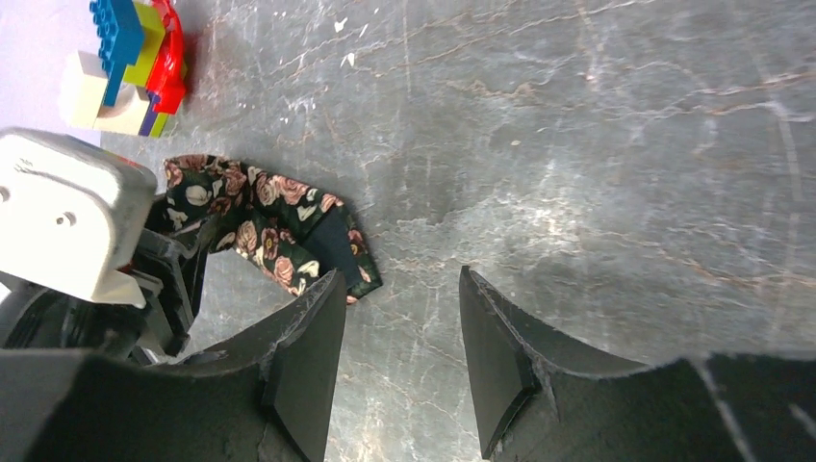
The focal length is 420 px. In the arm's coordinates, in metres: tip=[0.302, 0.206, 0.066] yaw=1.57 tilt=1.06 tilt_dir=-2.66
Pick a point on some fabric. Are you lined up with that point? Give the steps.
Fabric: pixel (270, 209)
Where the gripper would land if it went straight down: (482, 268)
Error right in the picture ≈ -0.165 m
Error up in the picture ≈ 0.032 m
Picture right, in the arm's axes = (cos(yaw), sin(yaw)) = (cos(1.57), sin(1.57)) = (0.001, 1.000)
Picture up, in the arm's axes = (-sin(yaw), cos(yaw)) = (-1.000, 0.001)
Move = error right · picture right + error up · picture up = -0.165 · (0.001, 1.000) + 0.032 · (-1.000, 0.001) = (-0.032, -0.165) m
Goal = tip + move = (0.302, 0.206) + (-0.032, -0.165) = (0.270, 0.041) m
Distance to move = √((-0.032)² + (-0.165)²) = 0.168 m
Lined up (within 0.02 m)? 0.168 ≥ 0.02, so no
